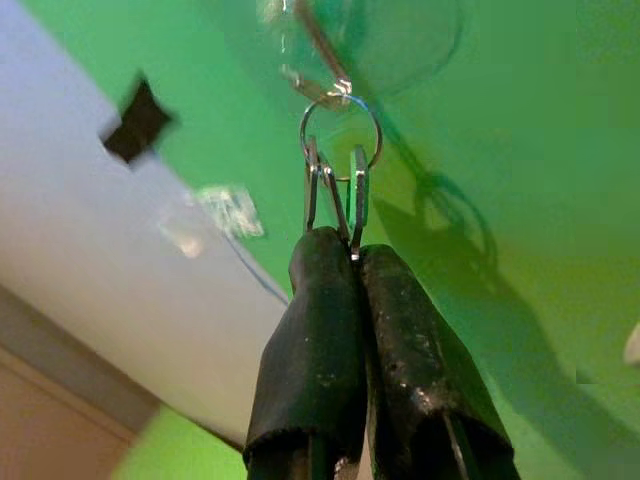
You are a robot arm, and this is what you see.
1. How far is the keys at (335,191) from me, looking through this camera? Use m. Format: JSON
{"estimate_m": 0.108}
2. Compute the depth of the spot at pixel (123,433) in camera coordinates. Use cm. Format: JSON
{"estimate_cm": 91.3}
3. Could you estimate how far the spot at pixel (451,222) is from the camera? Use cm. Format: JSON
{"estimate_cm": 11.9}
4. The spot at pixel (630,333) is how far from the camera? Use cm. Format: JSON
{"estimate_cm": 11.6}
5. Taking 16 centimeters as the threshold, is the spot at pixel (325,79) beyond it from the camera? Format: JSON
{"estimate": false}
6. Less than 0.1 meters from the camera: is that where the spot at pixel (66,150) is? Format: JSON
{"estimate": false}
